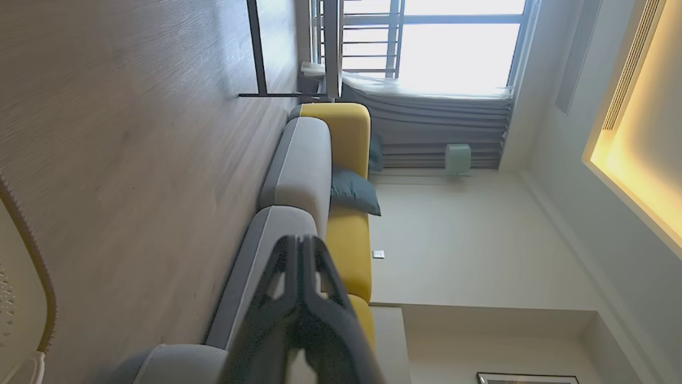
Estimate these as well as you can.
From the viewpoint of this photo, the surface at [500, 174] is 13.0 ft away.
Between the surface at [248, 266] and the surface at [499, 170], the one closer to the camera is the surface at [248, 266].
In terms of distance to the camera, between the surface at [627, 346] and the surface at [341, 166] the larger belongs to the surface at [341, 166].
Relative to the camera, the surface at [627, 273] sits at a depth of 8.3 ft.
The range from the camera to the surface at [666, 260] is 7.3 ft.
